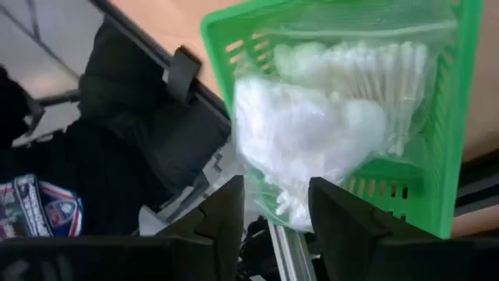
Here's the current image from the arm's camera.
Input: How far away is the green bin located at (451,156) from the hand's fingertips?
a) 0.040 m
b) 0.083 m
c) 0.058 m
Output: b
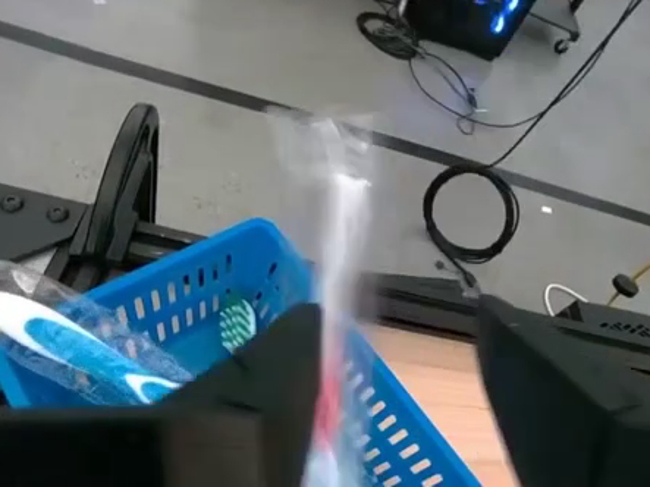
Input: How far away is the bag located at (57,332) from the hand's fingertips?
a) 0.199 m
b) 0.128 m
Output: b
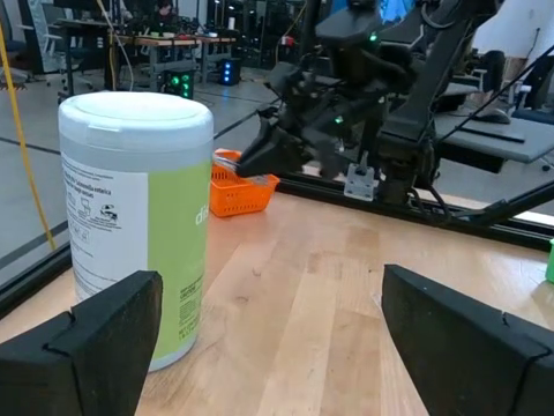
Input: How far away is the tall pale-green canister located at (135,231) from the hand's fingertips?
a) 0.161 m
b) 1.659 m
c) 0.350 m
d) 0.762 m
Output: a
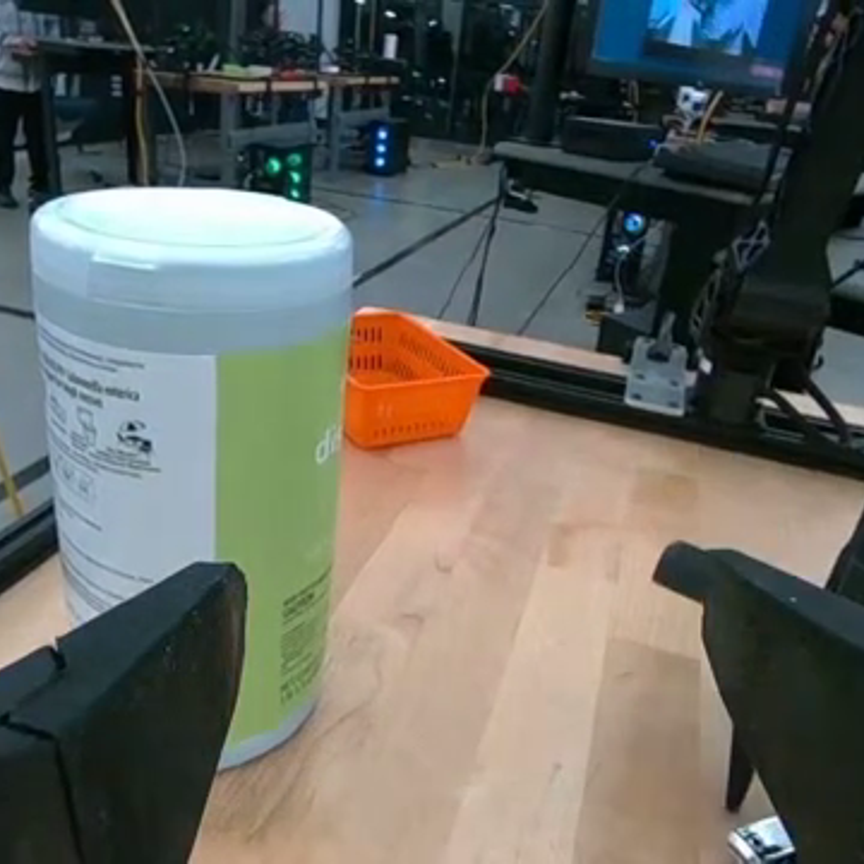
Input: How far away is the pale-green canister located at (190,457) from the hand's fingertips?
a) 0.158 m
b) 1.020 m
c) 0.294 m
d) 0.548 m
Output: a
